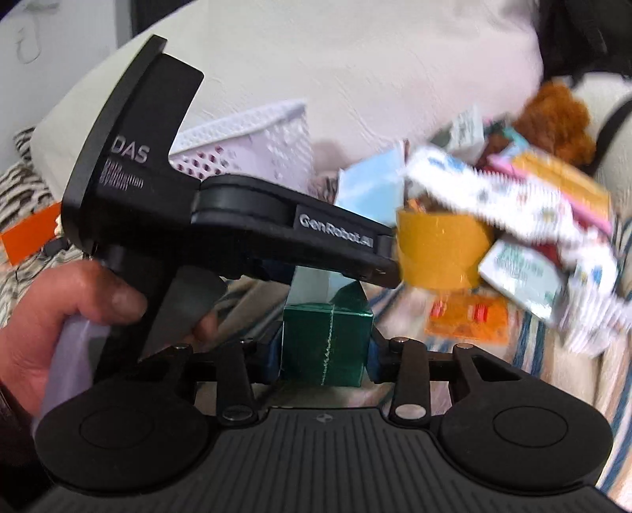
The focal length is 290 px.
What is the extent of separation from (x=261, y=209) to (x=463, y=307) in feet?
0.511

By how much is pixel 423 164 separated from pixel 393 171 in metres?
0.107

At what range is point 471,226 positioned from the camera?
18.2 centimetres

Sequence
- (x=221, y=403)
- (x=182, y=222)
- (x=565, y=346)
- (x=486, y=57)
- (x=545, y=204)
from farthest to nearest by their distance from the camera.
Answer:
(x=486, y=57) → (x=545, y=204) → (x=565, y=346) → (x=182, y=222) → (x=221, y=403)

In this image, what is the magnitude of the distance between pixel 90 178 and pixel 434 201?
0.206 meters

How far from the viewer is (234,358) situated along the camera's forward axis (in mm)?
83

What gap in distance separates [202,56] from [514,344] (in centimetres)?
69.6

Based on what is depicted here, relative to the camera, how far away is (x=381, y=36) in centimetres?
36.7

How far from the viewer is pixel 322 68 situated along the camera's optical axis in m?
0.418

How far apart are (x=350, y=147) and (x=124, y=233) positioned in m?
0.431

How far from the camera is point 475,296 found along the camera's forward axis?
0.610 ft

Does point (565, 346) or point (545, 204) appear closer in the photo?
point (565, 346)

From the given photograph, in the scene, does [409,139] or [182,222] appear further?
[409,139]

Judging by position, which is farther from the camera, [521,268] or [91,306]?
[521,268]

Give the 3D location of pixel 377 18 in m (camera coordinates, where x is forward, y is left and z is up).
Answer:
(0.356, -0.091, 0.400)

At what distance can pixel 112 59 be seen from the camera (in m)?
0.556

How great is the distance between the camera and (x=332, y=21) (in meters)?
0.380

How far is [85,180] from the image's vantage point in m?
0.068

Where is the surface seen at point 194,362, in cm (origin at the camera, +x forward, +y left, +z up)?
(8.1, 4.0, -3.2)

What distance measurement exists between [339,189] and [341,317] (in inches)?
11.20

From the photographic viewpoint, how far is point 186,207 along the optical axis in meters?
0.084

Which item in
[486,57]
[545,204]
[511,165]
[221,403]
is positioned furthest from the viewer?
[486,57]

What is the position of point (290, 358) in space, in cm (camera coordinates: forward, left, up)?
(11.1, 1.2, -3.9)
